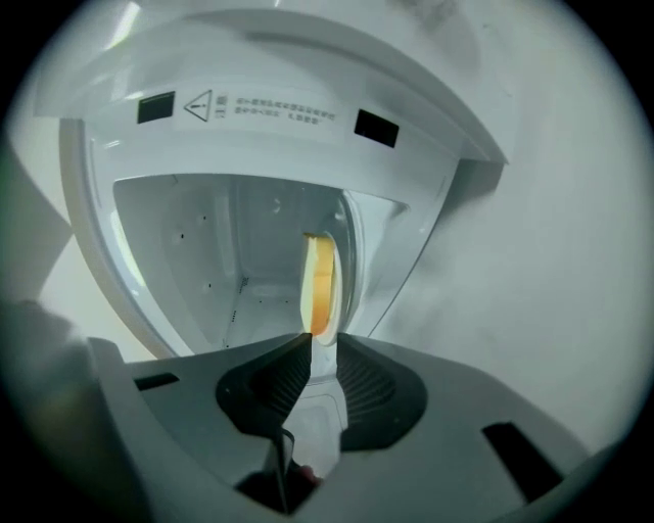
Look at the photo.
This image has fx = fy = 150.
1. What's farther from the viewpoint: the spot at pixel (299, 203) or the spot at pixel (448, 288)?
the spot at pixel (299, 203)
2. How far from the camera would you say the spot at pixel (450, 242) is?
0.100 m
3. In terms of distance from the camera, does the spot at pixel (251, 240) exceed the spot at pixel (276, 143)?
yes
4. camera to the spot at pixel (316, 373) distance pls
0.230 m
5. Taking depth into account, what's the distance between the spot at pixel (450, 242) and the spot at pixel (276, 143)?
0.130 m
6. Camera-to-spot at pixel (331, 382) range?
0.224 m
